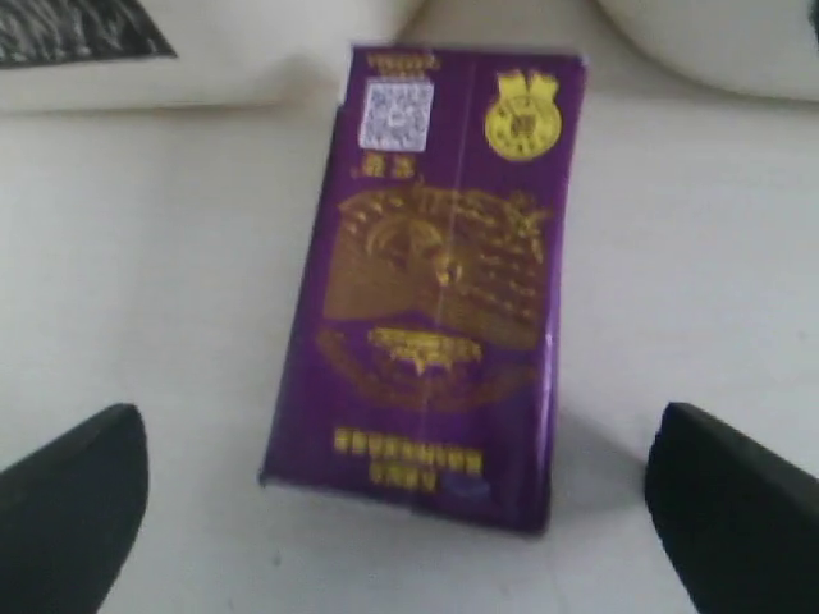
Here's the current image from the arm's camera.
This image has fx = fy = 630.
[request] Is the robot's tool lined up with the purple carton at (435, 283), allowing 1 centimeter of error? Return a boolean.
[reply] false
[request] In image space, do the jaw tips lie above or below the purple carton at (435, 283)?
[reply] below
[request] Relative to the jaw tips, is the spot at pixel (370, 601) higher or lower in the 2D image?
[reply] lower
